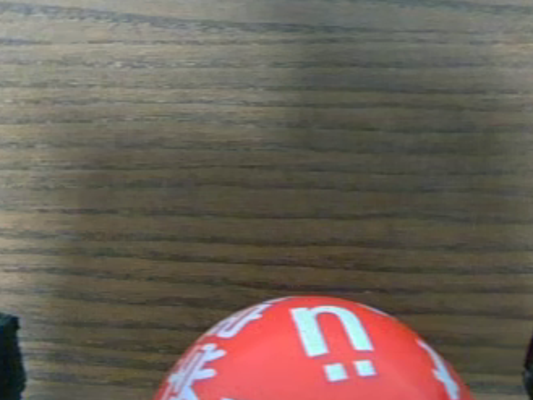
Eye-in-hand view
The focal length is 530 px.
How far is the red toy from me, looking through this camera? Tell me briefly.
Maybe 0.078 meters.
